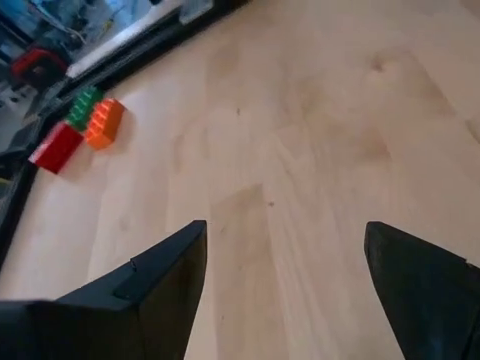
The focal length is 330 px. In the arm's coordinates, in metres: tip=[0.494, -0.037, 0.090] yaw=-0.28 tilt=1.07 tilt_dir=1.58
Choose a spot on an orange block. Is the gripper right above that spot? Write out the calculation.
Orange block: pixel (100, 135)
Spot straight below the gripper: (358, 309)
Error right in the picture ≈ -0.263 m
Error up in the picture ≈ 0.233 m
Picture right, in the arm's axes = (cos(yaw), sin(yaw)) = (cos(-0.28), sin(-0.28)) = (0.961, -0.276)
Picture up, in the arm's axes = (-sin(yaw), cos(yaw)) = (0.276, 0.961)
Move = error right × picture right + error up × picture up = -0.263 × (0.961, -0.276) + 0.233 × (0.276, 0.961) = (-0.188, 0.297) m
Target = tip + move = (0.494, -0.037) + (-0.188, 0.297) = (0.306, 0.260) m
Length of the move = √((-0.188)² + 0.297²) = 0.352 m
Lined up (within 0.02 m)? 0.352 ≥ 0.02, so no
